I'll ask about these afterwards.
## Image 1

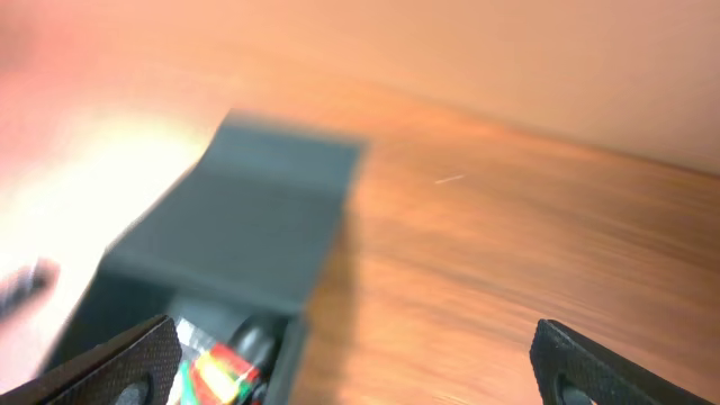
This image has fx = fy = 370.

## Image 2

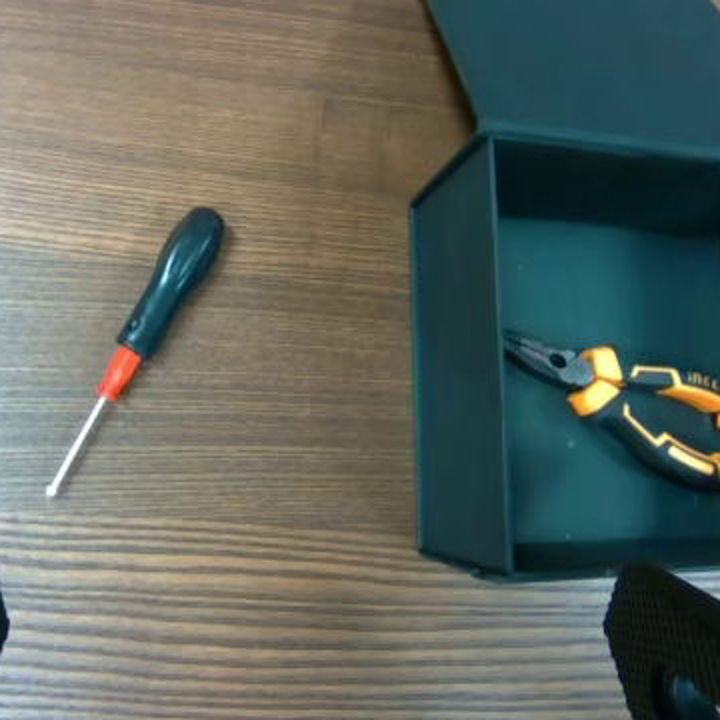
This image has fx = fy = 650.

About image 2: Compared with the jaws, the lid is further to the right in the image.
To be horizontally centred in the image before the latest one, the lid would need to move right.
